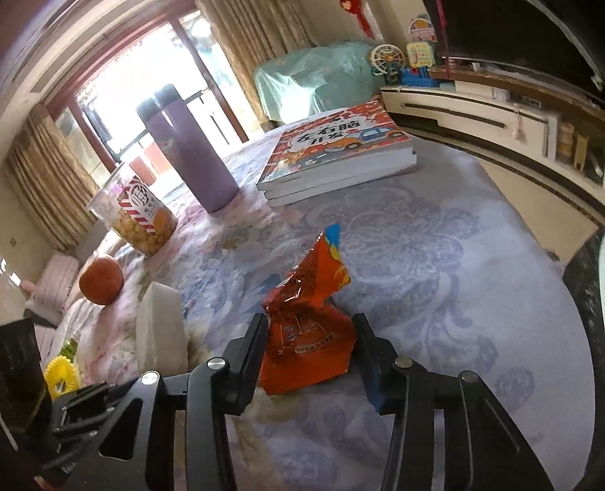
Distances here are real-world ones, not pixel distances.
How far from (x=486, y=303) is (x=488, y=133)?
3.962 ft

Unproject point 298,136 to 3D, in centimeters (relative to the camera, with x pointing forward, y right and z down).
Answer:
(27.6, -1.2, -16.0)

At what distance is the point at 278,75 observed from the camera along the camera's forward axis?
132.0cm

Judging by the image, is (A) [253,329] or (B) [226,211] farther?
(B) [226,211]

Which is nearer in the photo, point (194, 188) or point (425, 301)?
point (425, 301)

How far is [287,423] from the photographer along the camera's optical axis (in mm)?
91

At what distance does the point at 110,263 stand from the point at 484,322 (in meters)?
0.448

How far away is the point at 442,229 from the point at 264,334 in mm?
121

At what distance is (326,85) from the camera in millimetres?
1131

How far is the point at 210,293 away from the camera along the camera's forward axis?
18.1 cm

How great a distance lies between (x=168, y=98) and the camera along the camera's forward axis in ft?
0.617

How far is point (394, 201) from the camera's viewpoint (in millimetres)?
164

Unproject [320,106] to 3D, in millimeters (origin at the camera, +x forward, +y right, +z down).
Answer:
(1188, 82, -916)

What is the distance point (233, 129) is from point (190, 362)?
7.271 ft

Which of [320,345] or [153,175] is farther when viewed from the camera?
[153,175]

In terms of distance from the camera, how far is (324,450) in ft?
0.250

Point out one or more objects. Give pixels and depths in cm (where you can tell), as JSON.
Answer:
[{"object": "dark bin", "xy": [586, 302]}, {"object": "stacked books", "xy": [340, 158], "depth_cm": 18.7}, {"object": "red snack wrapper", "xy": [308, 328], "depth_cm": 11.0}]

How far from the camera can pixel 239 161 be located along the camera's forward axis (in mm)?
387
